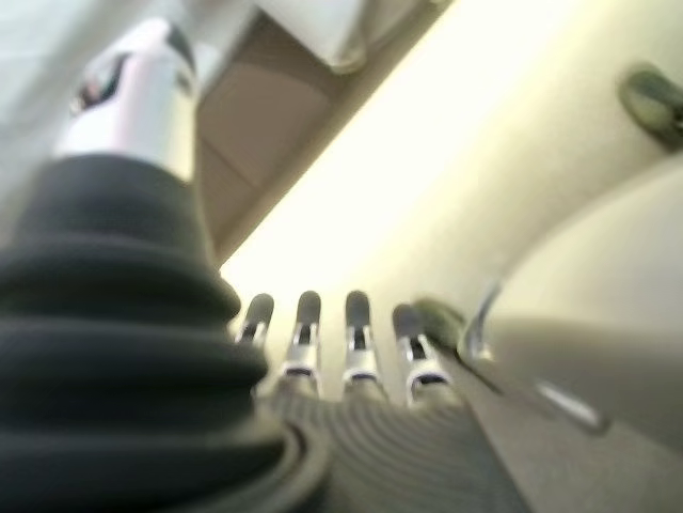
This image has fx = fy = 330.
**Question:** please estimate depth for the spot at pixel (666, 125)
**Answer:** 52.7 centimetres.

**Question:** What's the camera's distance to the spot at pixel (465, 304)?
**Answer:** 58.2 centimetres.

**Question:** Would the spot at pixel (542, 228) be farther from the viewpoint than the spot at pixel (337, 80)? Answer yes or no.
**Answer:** Yes.

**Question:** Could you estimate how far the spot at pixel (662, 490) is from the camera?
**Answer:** 45.6 centimetres.

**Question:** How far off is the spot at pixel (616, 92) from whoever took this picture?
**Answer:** 57.2 centimetres.

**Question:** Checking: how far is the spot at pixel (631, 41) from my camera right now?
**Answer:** 57.3 centimetres.

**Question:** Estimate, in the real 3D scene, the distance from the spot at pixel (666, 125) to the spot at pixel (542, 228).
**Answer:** 22.6 centimetres.

